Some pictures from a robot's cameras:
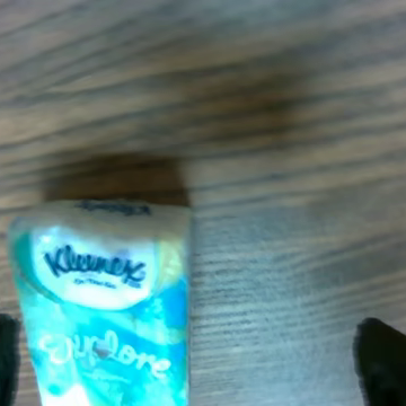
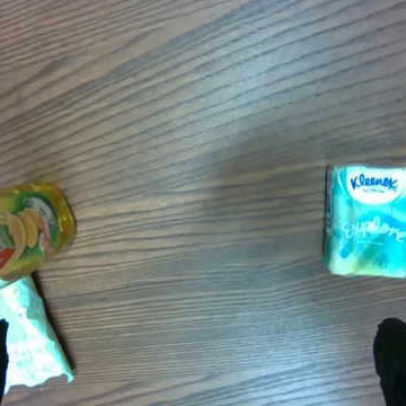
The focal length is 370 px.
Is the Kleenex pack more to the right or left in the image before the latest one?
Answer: left
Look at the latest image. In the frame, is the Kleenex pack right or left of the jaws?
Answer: right
